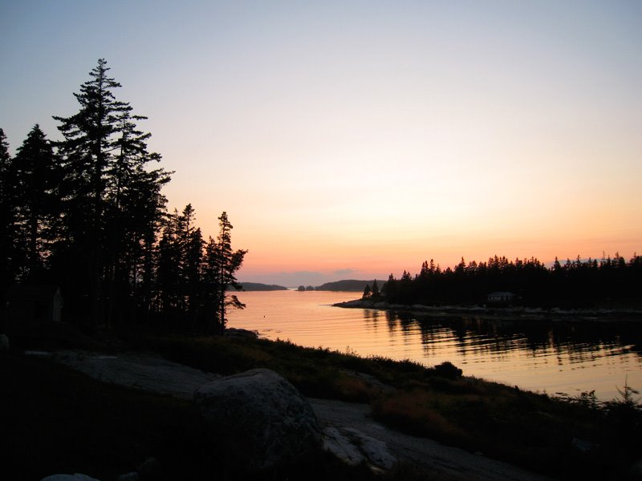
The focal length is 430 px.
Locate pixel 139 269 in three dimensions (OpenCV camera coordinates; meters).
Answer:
(-22.69, 3.66, 53.94)

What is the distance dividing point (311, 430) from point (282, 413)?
2.68 feet

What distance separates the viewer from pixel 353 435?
1206 centimetres

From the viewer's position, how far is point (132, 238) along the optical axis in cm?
3888

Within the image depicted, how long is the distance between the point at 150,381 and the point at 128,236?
21.1 metres

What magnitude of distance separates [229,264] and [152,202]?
2078 cm

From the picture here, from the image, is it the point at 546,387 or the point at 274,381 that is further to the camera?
the point at 546,387

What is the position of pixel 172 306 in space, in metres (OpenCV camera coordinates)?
(-21.37, 9.56, 62.38)

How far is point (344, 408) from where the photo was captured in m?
18.1

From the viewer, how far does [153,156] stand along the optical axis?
35.7 m

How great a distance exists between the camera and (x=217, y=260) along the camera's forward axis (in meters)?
56.2

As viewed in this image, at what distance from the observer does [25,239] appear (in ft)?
142

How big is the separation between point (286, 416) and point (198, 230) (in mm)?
51513

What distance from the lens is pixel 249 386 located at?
9.51m

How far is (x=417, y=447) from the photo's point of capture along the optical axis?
1320 centimetres

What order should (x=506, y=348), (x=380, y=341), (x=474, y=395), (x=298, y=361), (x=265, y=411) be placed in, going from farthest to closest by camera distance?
(x=380, y=341), (x=506, y=348), (x=298, y=361), (x=474, y=395), (x=265, y=411)

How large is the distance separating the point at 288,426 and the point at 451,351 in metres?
50.5

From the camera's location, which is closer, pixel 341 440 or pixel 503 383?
pixel 341 440

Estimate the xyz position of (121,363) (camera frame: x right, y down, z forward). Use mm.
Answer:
(-8984, 5550, 19469)

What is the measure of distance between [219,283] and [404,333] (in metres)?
38.3

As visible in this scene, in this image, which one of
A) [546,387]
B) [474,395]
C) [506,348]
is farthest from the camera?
[506,348]

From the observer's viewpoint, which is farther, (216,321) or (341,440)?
(216,321)

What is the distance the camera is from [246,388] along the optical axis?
9.42 meters
